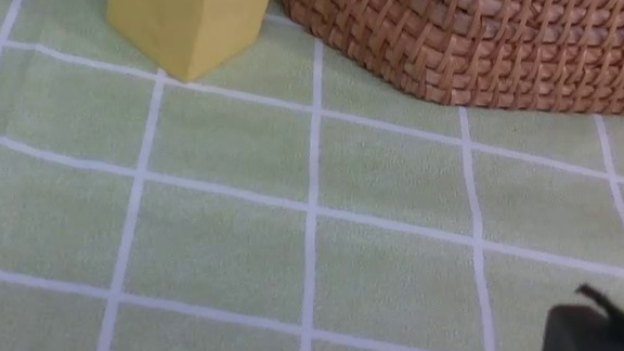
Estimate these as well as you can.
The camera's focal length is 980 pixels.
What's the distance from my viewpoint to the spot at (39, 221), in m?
Looks like 0.23 m.

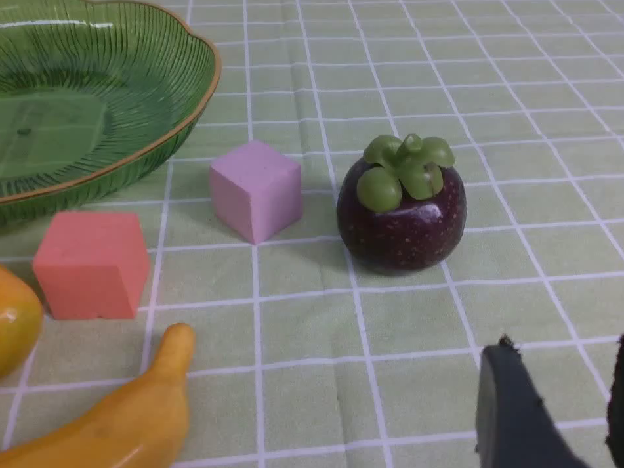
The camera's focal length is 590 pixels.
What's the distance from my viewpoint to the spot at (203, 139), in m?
Looks like 0.38 m.

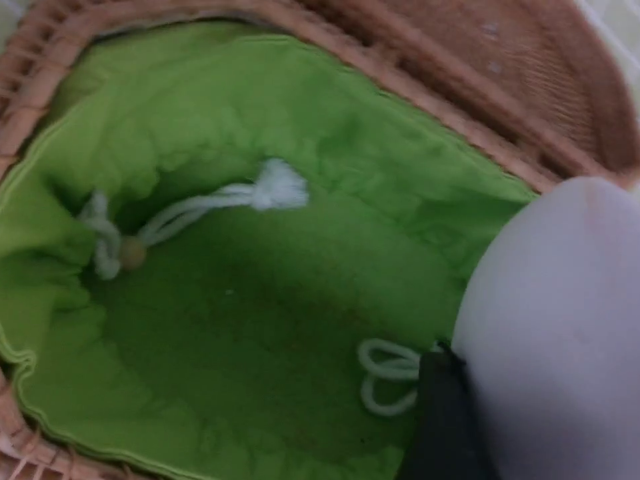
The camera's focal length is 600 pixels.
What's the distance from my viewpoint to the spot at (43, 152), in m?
Looks like 0.18 m.

